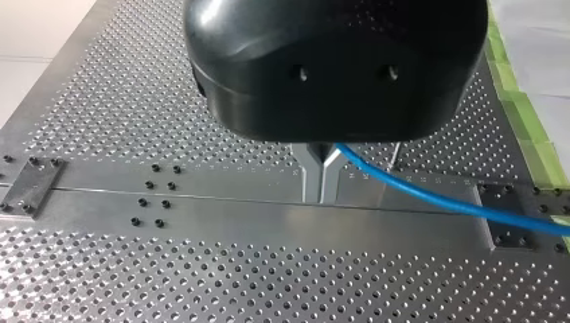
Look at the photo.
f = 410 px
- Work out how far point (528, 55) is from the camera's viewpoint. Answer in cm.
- It's roughly 78.2 centimetres from the lens.
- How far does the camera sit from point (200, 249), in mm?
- It's roughly 495 millimetres from the lens.
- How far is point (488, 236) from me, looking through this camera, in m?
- The depth is 0.514 metres.
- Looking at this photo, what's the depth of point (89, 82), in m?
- Roughly 0.699 metres.
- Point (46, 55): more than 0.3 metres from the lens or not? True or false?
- true
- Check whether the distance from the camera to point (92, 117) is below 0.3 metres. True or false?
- false
